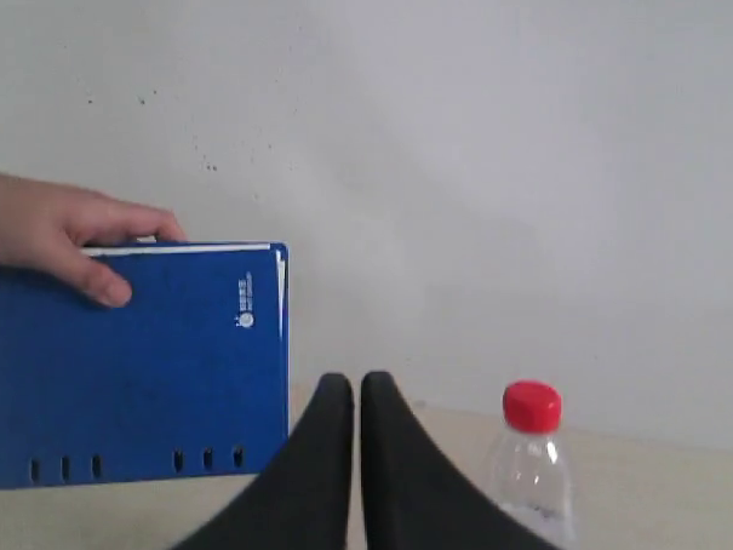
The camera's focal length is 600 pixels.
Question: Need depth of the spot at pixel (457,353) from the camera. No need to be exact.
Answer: approx. 74 centimetres

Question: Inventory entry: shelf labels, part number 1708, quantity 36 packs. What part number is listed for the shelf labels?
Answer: The part number listed for the shelf labels is 1708.

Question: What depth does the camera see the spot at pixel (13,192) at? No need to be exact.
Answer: approx. 33 centimetres

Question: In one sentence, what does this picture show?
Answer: A hand holds a blue binder on the left, a clear bottle with a red cap stands on the right, and dark gripper fingers reach in from the bottom in front of a pale wall.

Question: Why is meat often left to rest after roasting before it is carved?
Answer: Resting helps the meat hold on to its juices when it is cut.

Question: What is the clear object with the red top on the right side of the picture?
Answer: It is a plastic bottle with a red cap.

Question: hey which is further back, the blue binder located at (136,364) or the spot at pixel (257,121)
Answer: the spot at pixel (257,121)

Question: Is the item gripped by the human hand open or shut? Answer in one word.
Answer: Shut

